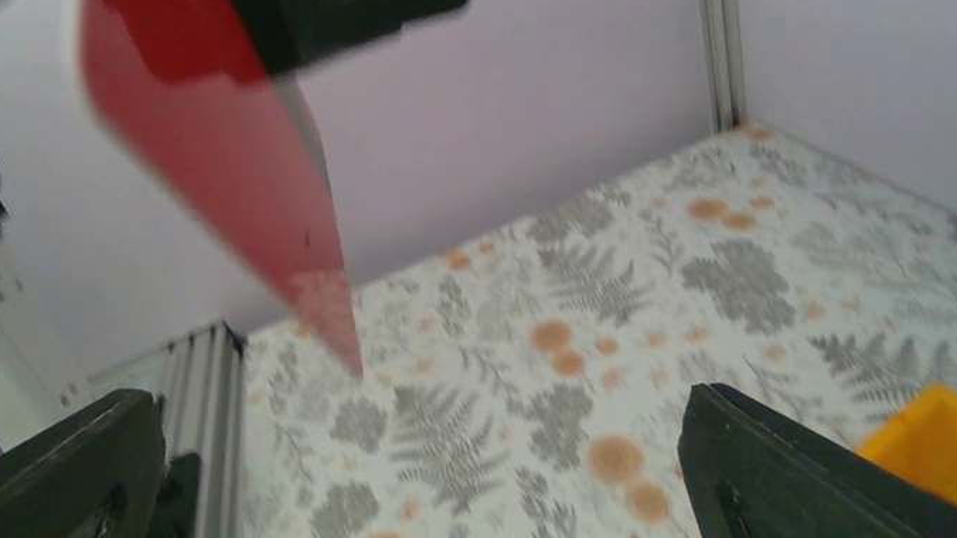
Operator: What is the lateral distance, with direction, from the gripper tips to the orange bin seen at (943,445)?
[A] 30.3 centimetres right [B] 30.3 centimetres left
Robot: A
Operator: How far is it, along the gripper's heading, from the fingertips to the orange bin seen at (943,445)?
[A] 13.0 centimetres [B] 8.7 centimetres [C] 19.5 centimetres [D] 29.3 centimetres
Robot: C
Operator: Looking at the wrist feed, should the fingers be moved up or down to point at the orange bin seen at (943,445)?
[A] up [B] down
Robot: B
